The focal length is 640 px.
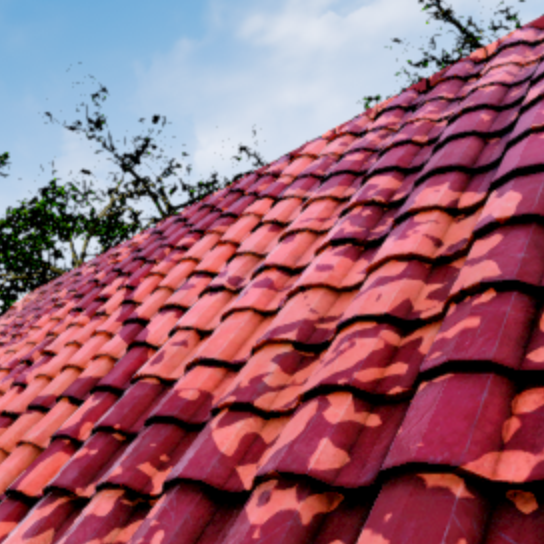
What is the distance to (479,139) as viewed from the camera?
4.49 metres

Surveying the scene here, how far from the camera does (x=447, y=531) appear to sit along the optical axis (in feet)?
6.14

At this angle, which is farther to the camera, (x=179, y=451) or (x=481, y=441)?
(x=179, y=451)

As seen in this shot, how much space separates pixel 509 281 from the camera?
2.76 metres

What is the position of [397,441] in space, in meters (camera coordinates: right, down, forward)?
(0.39, 0.57, 2.27)

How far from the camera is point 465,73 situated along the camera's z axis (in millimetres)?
6325

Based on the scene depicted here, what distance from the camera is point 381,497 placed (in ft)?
6.94

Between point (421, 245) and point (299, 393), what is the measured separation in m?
1.03

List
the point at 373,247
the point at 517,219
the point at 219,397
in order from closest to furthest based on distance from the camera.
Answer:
the point at 517,219, the point at 219,397, the point at 373,247

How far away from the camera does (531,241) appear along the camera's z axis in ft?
9.80

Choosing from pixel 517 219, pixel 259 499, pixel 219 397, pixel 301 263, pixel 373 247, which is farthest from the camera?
pixel 301 263

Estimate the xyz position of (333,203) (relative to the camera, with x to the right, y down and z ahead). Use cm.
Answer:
(41, -52, 514)

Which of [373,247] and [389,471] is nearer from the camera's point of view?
[389,471]

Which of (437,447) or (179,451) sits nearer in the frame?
(437,447)

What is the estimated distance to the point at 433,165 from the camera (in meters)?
4.33

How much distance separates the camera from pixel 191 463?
2805 millimetres

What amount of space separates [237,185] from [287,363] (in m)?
4.98

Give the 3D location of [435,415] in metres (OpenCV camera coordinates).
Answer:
(0.51, 0.48, 2.26)

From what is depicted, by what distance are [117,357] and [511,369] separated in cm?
336

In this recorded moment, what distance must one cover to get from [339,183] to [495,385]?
10.6 feet

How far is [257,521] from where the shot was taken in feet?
7.42

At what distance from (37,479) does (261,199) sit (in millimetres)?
3643

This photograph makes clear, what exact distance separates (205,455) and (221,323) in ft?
5.07
